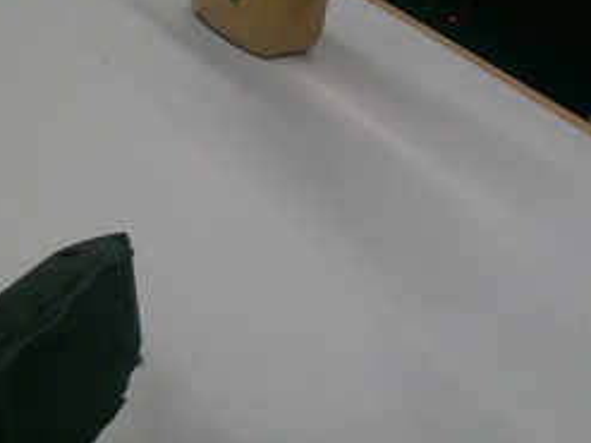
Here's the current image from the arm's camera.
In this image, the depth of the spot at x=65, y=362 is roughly 2.8 inches.
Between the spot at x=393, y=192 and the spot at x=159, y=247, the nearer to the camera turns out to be the spot at x=159, y=247.
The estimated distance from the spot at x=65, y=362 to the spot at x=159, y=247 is 4.1 inches.
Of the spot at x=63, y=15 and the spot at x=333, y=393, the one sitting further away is the spot at x=63, y=15.
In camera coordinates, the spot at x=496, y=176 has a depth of 11.0 inches.
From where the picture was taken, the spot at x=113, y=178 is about 7.6 inches away.
